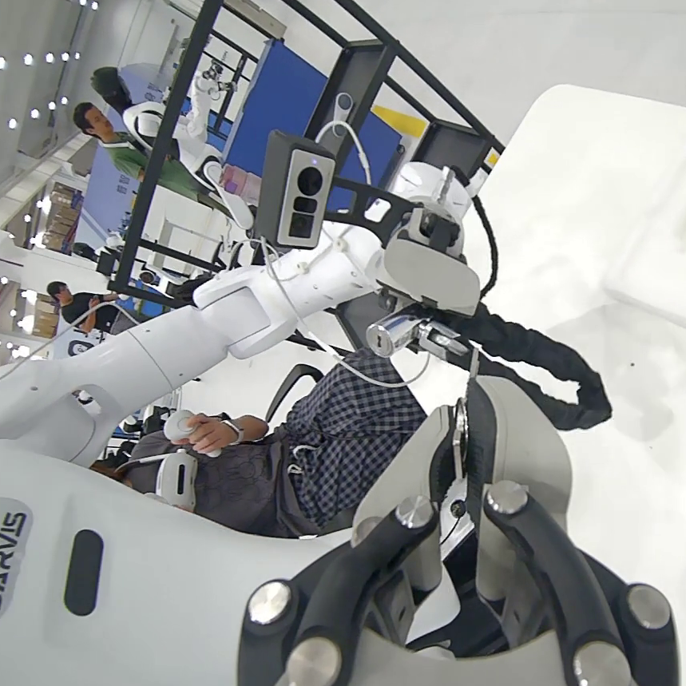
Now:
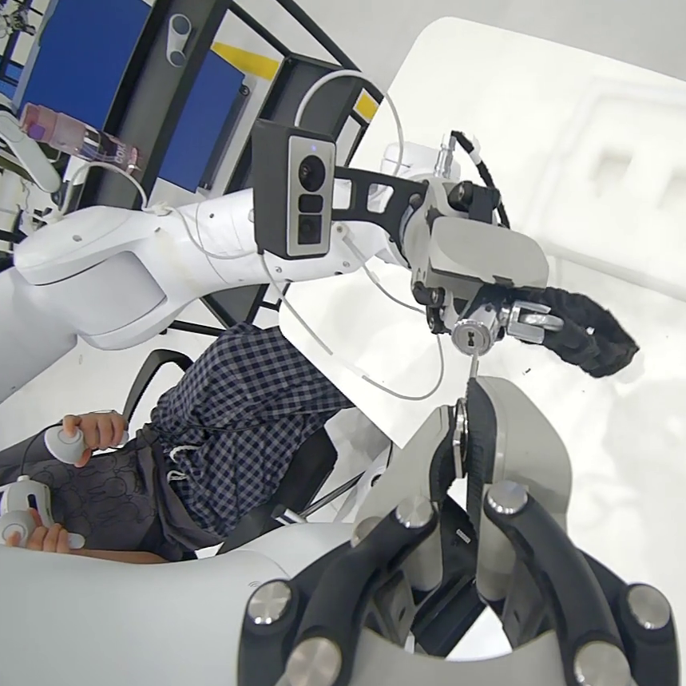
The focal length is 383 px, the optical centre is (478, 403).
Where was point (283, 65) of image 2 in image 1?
[429, 128]
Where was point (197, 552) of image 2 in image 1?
[300, 537]
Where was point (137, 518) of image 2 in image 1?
[256, 499]
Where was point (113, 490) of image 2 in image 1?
[244, 472]
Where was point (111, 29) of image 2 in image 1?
[297, 100]
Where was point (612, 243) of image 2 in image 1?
out of view
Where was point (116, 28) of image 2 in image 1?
[301, 98]
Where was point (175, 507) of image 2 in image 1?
[289, 495]
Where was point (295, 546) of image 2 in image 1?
hidden
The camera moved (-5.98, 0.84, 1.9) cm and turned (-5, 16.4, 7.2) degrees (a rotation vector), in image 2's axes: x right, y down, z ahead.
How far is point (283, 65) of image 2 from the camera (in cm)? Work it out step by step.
Match in image 1: (429, 128)
Lens distortion: too large to triangulate
Estimated depth ≈ 102.5 cm
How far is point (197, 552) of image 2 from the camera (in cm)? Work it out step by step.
Match in image 1: (300, 537)
Lens distortion: too large to triangulate
Estimated depth ≈ 89.1 cm
